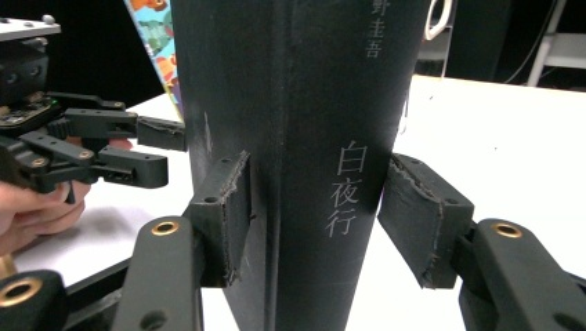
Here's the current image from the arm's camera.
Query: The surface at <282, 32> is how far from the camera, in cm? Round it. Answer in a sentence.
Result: The estimated depth of the surface at <282, 32> from the camera is 7 cm.
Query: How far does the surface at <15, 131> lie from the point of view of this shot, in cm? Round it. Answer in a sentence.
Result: The depth of the surface at <15, 131> is 19 cm.
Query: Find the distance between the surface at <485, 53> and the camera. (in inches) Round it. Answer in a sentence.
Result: Measured from the camera, the surface at <485, 53> is 58 in away.
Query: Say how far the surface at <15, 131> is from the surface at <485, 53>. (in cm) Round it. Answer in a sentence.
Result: The 3D distance between the surface at <15, 131> and the surface at <485, 53> comes to 179 cm.
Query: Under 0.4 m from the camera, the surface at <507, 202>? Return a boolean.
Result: true
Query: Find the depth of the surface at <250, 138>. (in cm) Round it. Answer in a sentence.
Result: The z-distance from the camera to the surface at <250, 138> is 9 cm.
